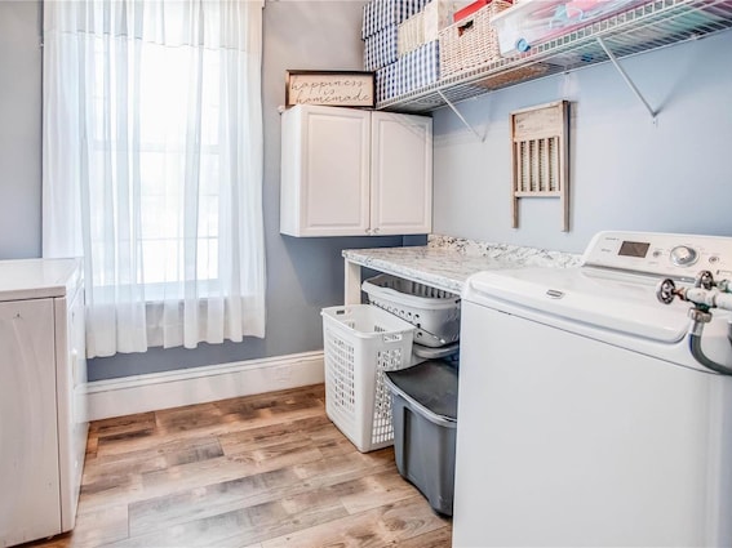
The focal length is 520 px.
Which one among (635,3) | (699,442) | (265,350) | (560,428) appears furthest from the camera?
(265,350)

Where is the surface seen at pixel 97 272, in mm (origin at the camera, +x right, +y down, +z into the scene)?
(-1293, -6, 2559)

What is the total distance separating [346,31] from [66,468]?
2.65 metres

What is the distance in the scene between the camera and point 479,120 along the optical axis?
8.60ft

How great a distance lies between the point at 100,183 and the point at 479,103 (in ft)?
6.19

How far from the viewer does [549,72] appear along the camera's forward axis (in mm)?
2138

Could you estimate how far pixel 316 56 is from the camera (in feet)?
10.0

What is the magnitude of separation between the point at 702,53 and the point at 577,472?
4.52 ft

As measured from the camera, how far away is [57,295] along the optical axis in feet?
5.78

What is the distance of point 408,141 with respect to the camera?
2.98 metres

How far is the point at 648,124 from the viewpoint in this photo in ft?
5.88

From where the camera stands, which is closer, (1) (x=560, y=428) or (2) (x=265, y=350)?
(1) (x=560, y=428)

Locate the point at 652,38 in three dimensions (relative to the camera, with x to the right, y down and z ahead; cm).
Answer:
(94, -77, 167)

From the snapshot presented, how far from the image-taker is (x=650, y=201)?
1.79 metres

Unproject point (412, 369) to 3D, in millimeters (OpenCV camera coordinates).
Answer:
(199, 407, 2213)

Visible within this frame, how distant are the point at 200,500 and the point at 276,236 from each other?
1.52 metres

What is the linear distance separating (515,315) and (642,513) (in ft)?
1.68

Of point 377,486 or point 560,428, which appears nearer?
point 560,428

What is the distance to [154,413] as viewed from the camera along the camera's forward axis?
2816 millimetres

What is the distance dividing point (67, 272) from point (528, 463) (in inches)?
69.5

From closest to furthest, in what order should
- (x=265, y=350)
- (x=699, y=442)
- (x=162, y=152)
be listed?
(x=699, y=442), (x=162, y=152), (x=265, y=350)

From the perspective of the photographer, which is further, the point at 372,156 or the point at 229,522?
the point at 372,156

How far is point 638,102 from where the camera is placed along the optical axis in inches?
71.8
